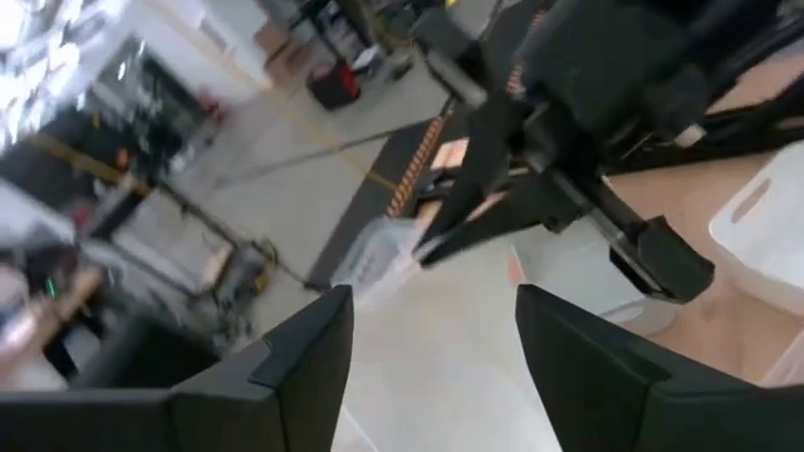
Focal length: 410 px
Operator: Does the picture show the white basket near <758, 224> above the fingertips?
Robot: yes
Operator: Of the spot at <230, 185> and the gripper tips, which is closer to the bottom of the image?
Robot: the gripper tips
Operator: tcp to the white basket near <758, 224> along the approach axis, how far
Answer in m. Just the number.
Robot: 0.263
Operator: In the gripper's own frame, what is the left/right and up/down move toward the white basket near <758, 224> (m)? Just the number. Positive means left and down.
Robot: [-0.322, 0.068]
